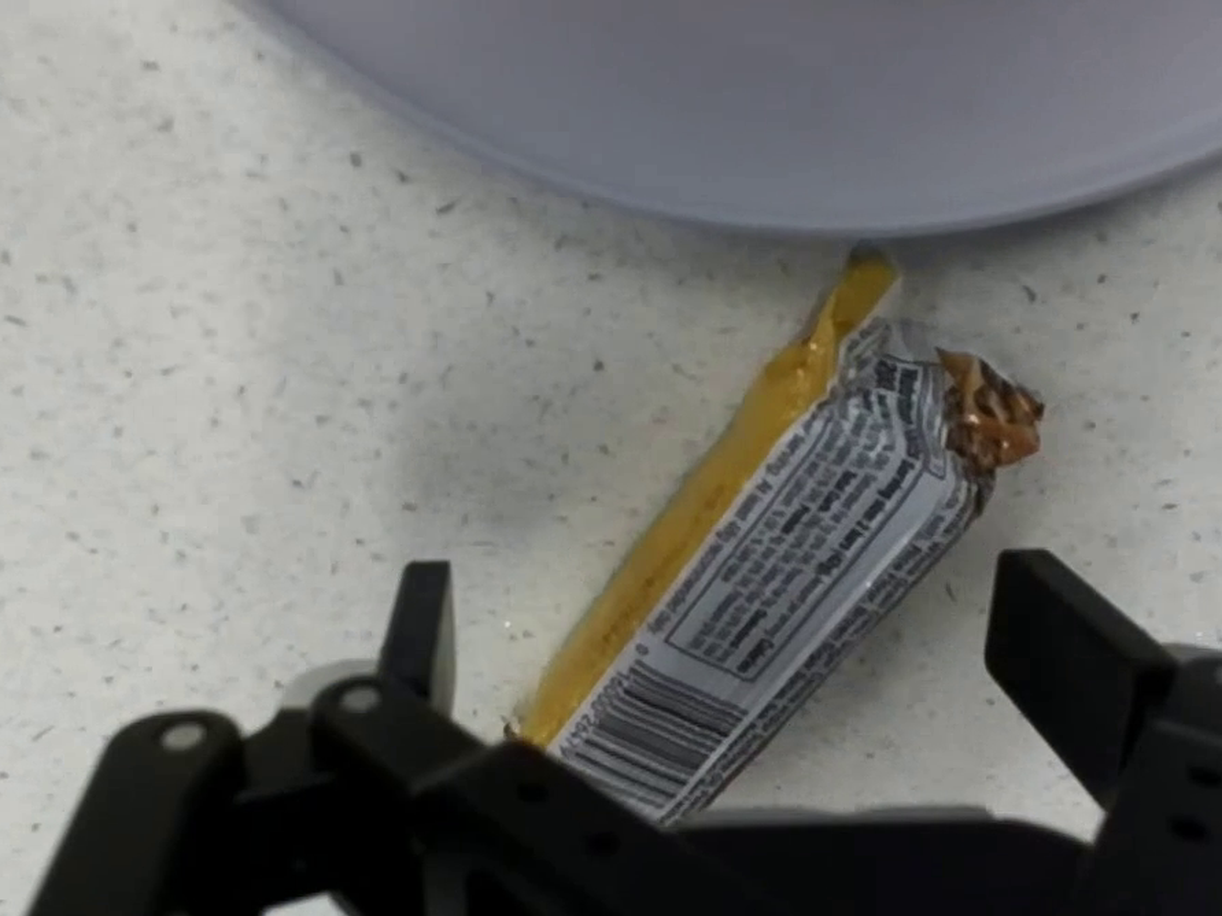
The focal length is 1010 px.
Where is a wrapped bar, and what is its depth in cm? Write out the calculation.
Location: (779, 549)
Opposite edges: (682, 483), (869, 628)
Apparent size = √((869 - 682)² + (628 - 483)²) = 237 px
Physical size ≈ 4.1 cm
Depth = focal length × physical size / apparent size = 1010 × 4.1 / 237 = 17.5 cm
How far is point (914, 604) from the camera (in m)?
0.201
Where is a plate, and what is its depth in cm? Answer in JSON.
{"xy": [815, 122], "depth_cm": 15.0}
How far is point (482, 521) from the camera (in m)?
0.192
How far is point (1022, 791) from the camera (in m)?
0.227
